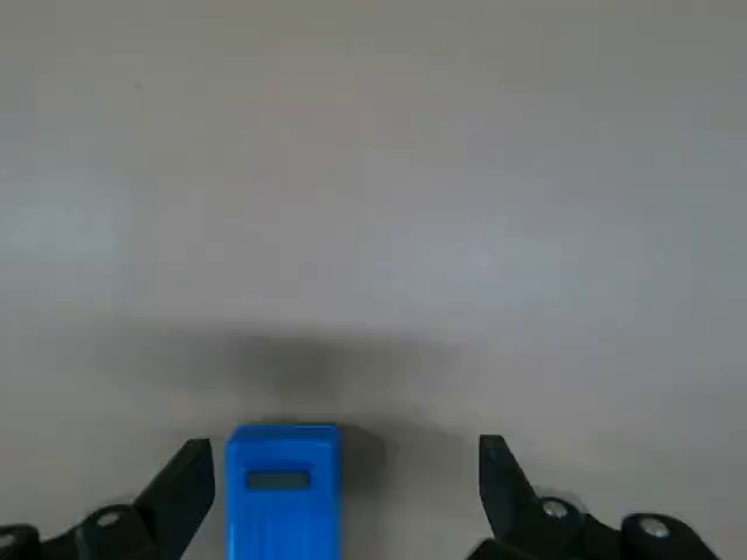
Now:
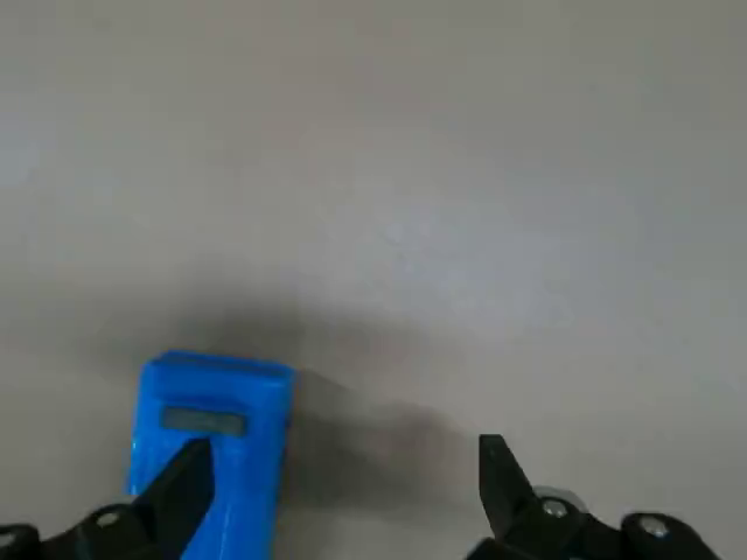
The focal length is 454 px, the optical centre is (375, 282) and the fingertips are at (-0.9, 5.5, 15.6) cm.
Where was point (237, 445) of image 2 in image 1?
[304, 494]
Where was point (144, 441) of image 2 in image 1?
[235, 505]
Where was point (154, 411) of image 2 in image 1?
[239, 478]
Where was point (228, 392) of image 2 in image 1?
[291, 454]
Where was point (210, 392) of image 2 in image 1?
[278, 457]
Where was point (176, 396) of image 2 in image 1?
[254, 462]
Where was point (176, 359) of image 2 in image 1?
[249, 434]
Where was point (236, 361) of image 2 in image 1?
[292, 426]
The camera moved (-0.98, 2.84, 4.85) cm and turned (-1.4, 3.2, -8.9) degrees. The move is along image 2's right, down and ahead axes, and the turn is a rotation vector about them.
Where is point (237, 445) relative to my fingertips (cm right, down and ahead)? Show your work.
Match in image 1: (304, 494)
Lens distortion: small
Corrected for the turn = (304, 494) rotated by (1.4, -3.2, 8.9) degrees = (247, 468)
Parallax in y = 468 - 445 = 23 px
Pixels from centre = 468 - 282 = 186 px
Depth = (focal length × move down - pixels from centre × move ahead) / parallax = (454 × 2.84 - 186 × 4.85) / 23 = (1289.36 - 902.1) / 23 = 387.26 / 23 = 16.8 cm
Right of the camera = (x - centre x) × depth / focal length = (237 - 375) × 16.8 / 454 = -5.1 cm
Down from the camera = (y - centre y) × depth / focal length = (445 - 282) × 16.8 / 454 = 6.0 cm
From the fingertips = (right, down, depth) - fingertips = (-5.1, 6.0, 16.8) - (-0.9, 5.5, 15.6) = (-4.2, 0.5, 1.2) cm
Is that point where the fingertips would close? maybe
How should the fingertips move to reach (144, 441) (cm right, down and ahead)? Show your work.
Match in image 1: (235, 505)
Lens distortion: small
Corrected for the turn = (235, 505) rotated by (1.4, -3.2, 8.9) degrees = (176, 470)
Parallax in x = 176 - 144 = 32 px
Pixels from centre = 176 - 375 = -199 px
Depth = (focal length × move right - pixels from centre × move ahead) / parallax = (454 × (-0.98) - (-199) × 4.85) / 32 = (-444.92 - (-965.15)) / 32 = 520.23 / 32 = 16.3 cm
Right of the camera = (x - centre x) × depth / focal length = (144 - 375) × 16.3 / 454 = -8.3 cm
Down from the camera = (y - centre y) × depth / focal length = (441 - 282) × 16.3 / 454 = 5.7 cm
From the fingertips = (right, down, depth) - fingertips = (-8.3, 5.7, 16.3) - (-0.9, 5.5, 15.6) = (-7.4, 0.2, 0.7) cm
Is that point where the fingertips would close? no
